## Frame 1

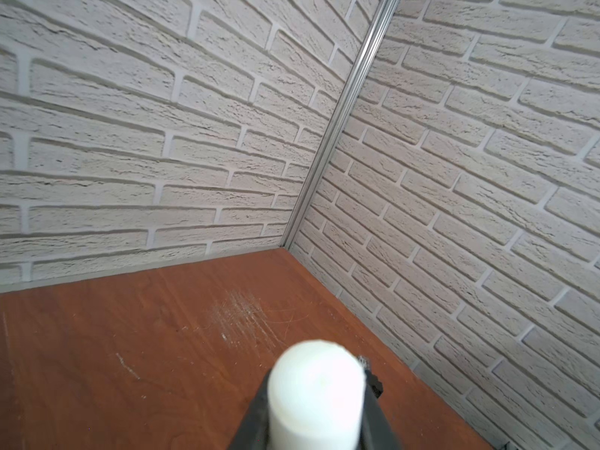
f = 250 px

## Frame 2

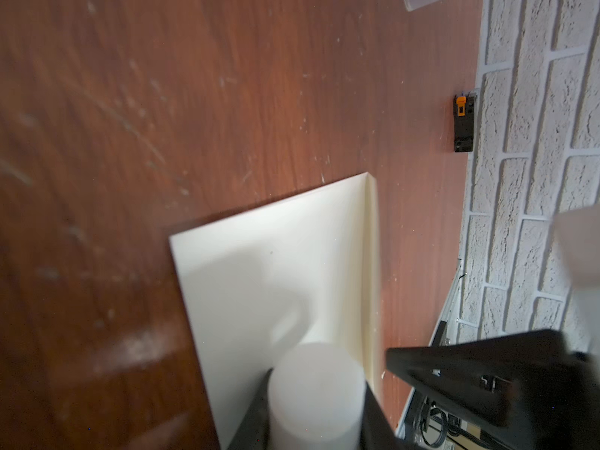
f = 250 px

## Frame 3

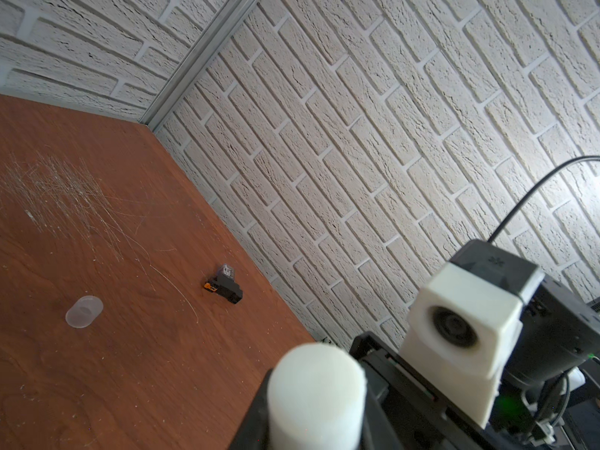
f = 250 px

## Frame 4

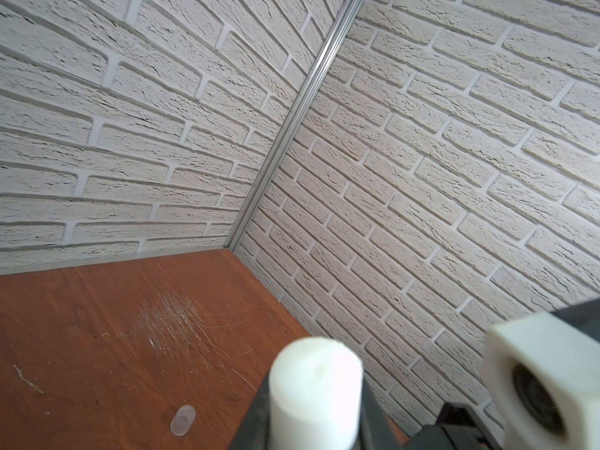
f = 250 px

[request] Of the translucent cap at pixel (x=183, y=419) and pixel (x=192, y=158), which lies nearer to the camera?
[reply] translucent cap at pixel (x=183, y=419)
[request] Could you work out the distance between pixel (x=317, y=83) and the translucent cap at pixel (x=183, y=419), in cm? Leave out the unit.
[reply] 73.9
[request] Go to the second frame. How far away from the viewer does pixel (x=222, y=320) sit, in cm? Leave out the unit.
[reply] 7.6
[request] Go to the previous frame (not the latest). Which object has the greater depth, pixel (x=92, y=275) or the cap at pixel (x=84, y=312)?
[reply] pixel (x=92, y=275)
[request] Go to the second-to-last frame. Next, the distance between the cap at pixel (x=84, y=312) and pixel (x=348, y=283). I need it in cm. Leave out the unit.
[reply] 53.5
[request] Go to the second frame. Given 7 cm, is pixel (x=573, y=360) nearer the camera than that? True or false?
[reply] False.
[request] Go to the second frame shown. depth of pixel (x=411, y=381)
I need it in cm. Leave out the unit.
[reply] 14.1
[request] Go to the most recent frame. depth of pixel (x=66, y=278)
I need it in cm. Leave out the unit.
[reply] 46.3
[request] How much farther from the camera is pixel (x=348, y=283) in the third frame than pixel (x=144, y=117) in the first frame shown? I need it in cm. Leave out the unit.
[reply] 24.3
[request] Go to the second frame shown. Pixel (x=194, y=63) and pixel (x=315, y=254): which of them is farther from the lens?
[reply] pixel (x=315, y=254)
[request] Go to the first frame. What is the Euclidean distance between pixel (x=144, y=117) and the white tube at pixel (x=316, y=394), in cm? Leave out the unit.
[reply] 49.4
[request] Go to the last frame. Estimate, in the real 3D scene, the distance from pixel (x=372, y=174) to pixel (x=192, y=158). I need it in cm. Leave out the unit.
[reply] 43.4
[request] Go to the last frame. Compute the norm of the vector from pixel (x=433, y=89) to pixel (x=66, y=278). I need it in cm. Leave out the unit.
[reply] 80.9
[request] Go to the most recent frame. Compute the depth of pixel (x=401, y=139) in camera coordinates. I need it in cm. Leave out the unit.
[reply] 60.5
